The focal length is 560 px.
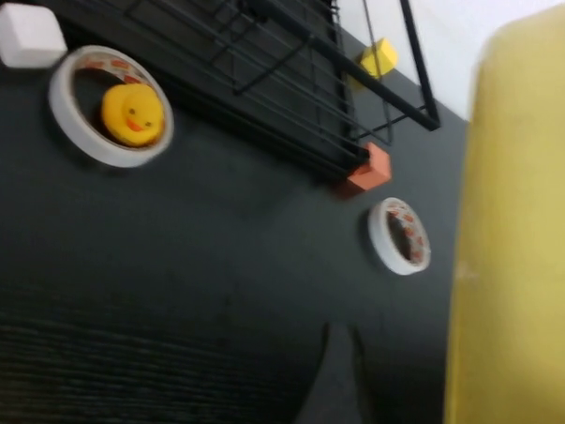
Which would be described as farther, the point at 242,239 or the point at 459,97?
the point at 459,97

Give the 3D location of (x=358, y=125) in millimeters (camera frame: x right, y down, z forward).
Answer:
(93, -107, 699)

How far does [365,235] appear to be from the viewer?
649 millimetres

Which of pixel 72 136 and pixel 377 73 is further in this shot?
pixel 377 73

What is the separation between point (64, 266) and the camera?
37.7cm

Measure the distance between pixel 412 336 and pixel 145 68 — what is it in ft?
1.31

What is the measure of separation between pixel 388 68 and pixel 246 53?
31.0cm

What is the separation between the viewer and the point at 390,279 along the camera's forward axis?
649mm

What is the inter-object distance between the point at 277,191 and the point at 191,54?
0.15m

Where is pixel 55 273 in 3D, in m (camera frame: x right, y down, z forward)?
(-0.148, 0.040, 0.371)

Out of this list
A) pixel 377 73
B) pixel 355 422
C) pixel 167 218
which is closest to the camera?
pixel 355 422

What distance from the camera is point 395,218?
0.70 m

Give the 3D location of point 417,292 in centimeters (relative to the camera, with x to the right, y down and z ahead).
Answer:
(16.2, 9.7, 68.0)

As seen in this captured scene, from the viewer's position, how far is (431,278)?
71.8 centimetres

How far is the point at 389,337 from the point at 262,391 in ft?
0.65

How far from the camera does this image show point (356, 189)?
67.7cm

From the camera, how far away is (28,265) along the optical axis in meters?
0.36

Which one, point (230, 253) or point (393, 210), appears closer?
point (230, 253)

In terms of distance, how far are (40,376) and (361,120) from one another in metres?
0.54

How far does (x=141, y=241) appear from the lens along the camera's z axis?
1.401 ft

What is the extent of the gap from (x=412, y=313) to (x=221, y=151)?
0.975ft

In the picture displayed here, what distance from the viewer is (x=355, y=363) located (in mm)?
92

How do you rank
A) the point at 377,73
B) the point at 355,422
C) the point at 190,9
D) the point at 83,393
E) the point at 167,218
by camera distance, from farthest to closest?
1. the point at 377,73
2. the point at 190,9
3. the point at 167,218
4. the point at 83,393
5. the point at 355,422
